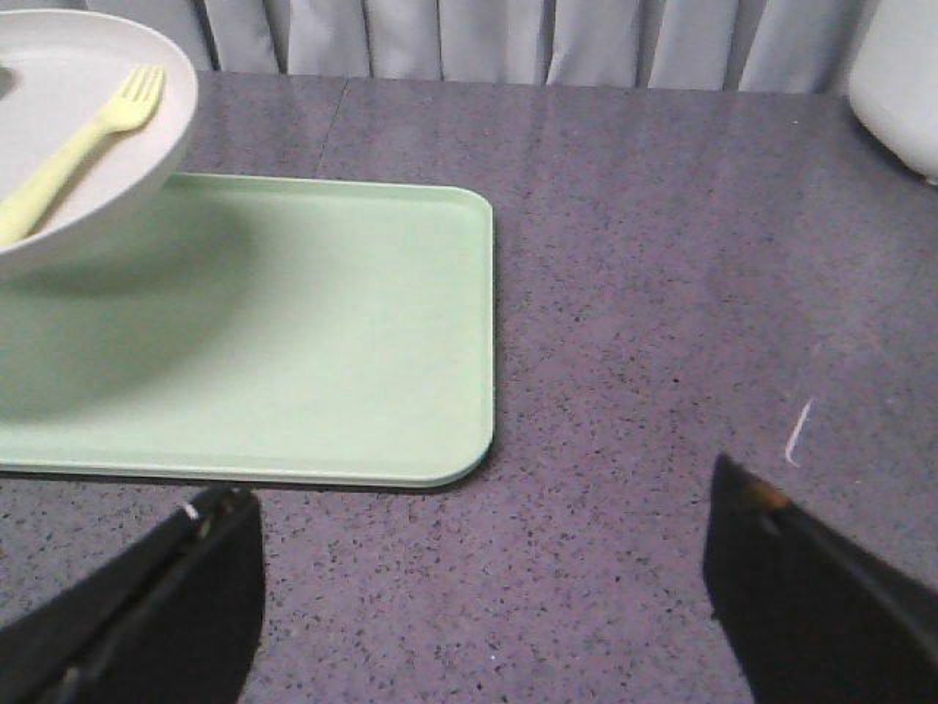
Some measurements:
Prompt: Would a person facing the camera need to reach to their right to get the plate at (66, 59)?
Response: yes

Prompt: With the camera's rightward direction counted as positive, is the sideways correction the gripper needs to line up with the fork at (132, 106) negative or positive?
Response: negative

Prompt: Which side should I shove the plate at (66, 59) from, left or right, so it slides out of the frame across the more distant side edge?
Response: left

